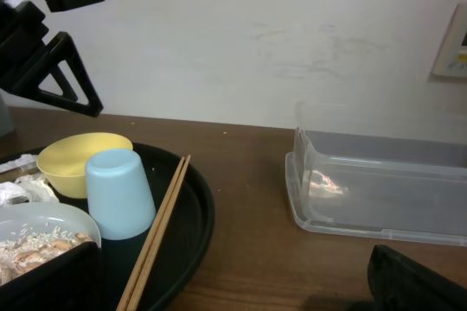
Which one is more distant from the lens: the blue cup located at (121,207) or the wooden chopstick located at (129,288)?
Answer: For the blue cup located at (121,207) versus the wooden chopstick located at (129,288), the deeper object is the blue cup.
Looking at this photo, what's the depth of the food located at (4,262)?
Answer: The camera sees the food located at (4,262) at a depth of 27.0 cm.
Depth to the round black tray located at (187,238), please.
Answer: Seen from the camera, the round black tray located at (187,238) lies at a depth of 32.5 cm.
